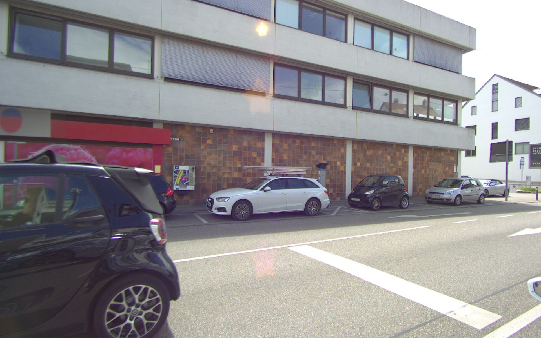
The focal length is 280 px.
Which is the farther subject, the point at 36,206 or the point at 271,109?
the point at 271,109

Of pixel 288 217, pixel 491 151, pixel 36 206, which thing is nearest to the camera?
pixel 36 206

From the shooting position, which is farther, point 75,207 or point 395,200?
point 395,200

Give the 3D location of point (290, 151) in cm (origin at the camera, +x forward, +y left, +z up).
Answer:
(1480, -98, 101)

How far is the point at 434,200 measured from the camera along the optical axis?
16470mm

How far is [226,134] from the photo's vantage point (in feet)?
43.7

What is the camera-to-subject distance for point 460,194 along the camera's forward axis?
15.3m

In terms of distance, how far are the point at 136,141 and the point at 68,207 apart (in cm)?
1026

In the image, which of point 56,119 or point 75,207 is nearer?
point 75,207

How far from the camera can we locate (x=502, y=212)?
11.2 m

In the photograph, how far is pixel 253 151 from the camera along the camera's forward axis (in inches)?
548

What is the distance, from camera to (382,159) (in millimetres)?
17718

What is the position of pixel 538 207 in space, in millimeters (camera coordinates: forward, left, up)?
(13416, -12859, -1674)

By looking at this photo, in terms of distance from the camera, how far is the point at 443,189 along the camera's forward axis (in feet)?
49.9

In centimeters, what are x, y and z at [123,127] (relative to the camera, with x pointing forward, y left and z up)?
(1119, 602, 169)

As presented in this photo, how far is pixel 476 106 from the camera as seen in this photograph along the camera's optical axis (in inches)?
1734

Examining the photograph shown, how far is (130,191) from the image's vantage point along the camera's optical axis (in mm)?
2719

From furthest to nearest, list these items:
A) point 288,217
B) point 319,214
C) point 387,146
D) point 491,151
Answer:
1. point 491,151
2. point 387,146
3. point 319,214
4. point 288,217

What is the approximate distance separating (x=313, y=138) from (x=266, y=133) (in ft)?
9.40

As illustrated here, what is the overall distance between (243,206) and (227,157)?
470 cm

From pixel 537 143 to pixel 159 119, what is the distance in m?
41.0

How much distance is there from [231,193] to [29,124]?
7.72m

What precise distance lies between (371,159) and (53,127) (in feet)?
52.2
